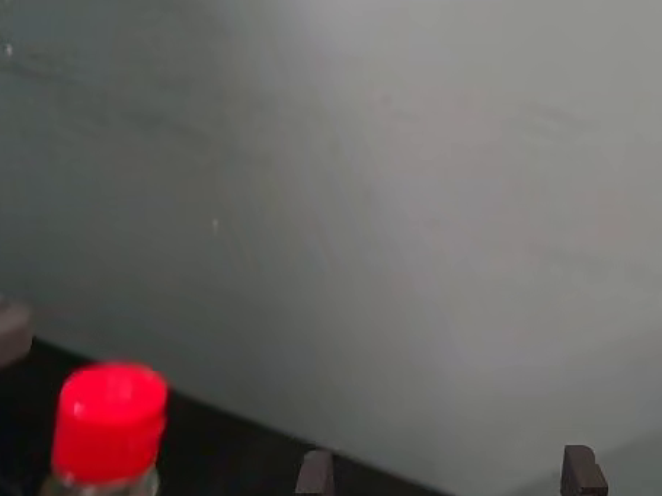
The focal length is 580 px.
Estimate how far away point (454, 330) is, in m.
0.70
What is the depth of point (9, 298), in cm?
82.1
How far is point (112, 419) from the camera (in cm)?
16.5
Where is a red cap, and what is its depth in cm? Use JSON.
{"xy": [109, 415], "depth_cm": 16.5}
